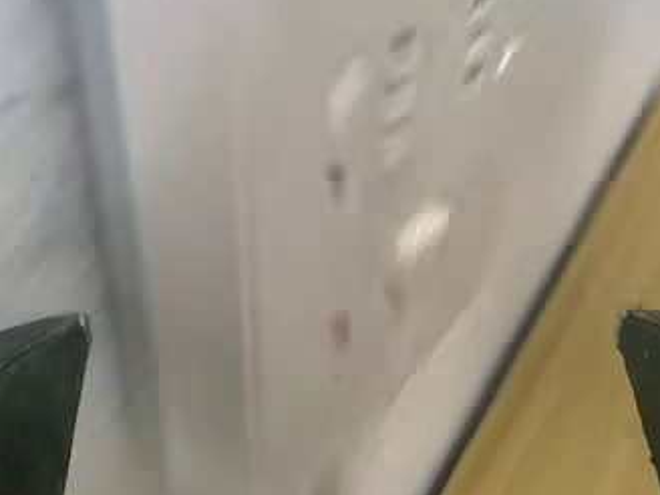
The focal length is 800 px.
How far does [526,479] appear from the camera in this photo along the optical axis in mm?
339

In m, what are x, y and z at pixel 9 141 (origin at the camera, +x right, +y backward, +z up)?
(-0.037, -0.091, 0.012)

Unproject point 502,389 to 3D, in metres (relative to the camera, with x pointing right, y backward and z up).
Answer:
(0.080, -0.380, -0.067)

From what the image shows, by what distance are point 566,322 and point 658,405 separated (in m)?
0.33

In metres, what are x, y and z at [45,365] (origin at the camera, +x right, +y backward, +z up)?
(-0.030, -0.083, -0.013)

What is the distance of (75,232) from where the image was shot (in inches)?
4.03

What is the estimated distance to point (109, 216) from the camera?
105mm

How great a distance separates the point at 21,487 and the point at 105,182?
0.138ft

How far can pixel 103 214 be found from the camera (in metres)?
0.10

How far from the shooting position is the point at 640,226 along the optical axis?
47.9 cm

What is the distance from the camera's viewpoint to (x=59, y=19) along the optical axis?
90mm

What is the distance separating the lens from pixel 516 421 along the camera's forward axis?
0.36 metres

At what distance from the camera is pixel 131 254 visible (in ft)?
0.36

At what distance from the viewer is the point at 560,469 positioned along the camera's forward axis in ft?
1.12
